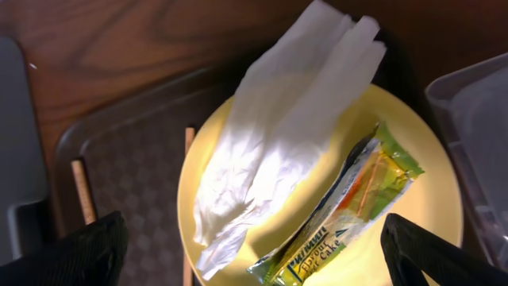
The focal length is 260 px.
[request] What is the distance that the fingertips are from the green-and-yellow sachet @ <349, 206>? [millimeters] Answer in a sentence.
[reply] Distance from the claw tips to the green-and-yellow sachet @ <349, 206> is estimated at 105 mm.
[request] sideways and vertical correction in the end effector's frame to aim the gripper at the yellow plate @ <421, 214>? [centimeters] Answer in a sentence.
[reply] Aligning the claw with the yellow plate @ <421, 214> in the gripper frame takes 11.5 cm to the right and 4.6 cm down.
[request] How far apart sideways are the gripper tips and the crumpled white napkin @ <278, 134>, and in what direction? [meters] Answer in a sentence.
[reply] Seen from the wrist camera, the crumpled white napkin @ <278, 134> is offset from the fingertips by 0.017 m to the right.
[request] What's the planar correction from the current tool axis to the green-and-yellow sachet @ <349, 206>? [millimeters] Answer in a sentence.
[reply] To center the green-and-yellow sachet @ <349, 206> on the tool axis, the gripper moves 66 mm to the right and 41 mm down.
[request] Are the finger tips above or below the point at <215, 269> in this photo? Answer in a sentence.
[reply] The finger tips appear above the point at <215, 269> in the photo.
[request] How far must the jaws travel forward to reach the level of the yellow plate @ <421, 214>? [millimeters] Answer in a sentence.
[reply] The forward offset of the yellow plate @ <421, 214> from the gripper's fingertips along the approach axis is 66 mm.
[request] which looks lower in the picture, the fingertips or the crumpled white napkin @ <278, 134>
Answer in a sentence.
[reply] In the picture, the fingertips appear lower than the crumpled white napkin @ <278, 134>.
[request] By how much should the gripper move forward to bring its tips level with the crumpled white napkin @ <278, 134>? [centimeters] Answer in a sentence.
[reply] Measured along the approach axis, the fingertips are short of the crumpled white napkin @ <278, 134> by 8.9 cm.
